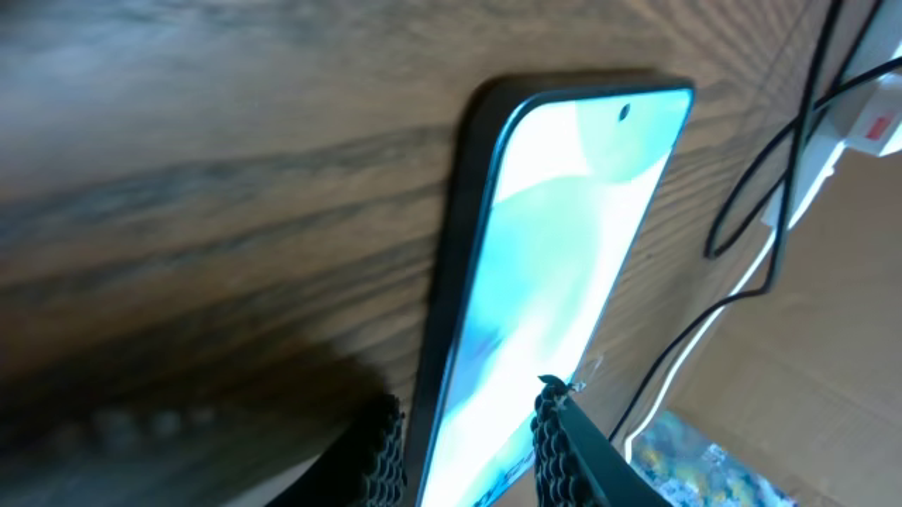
Input: I want to point straight at the phone seen at (568, 134). In my camera view, up or down?
Output: up
Input: Relative to my fingertips, how far to the side is the phone seen at (568, 134)? I need it in cm. No need to be exact. Number only. Positive means left.
Output: -2
Input: Quick one: depth of the phone seen at (568, 134)? I need it in cm. No need to be exact. Number only.
Output: 8
